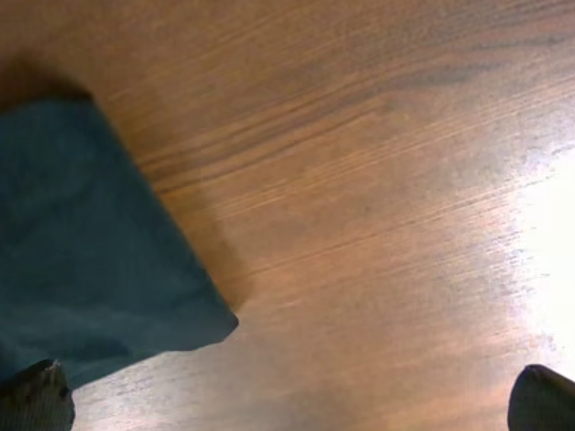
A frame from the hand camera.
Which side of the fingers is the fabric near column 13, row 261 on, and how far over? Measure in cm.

17.9 centimetres to the left.

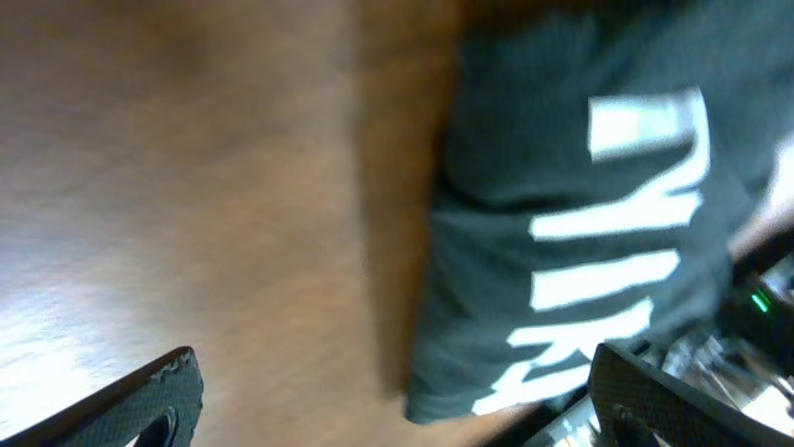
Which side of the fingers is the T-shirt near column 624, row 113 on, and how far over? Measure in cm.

7.7 centimetres to the right.

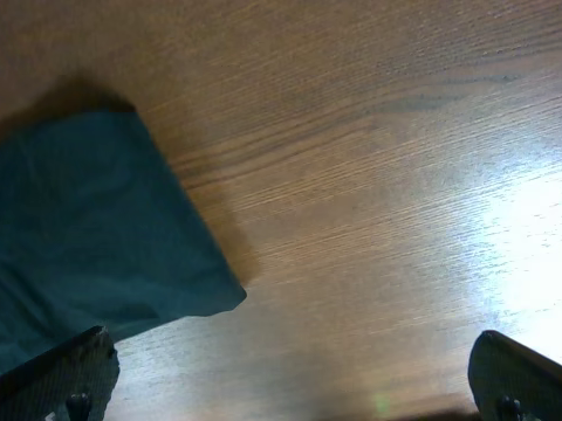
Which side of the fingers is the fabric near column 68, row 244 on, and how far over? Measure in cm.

18.2 centimetres to the left.

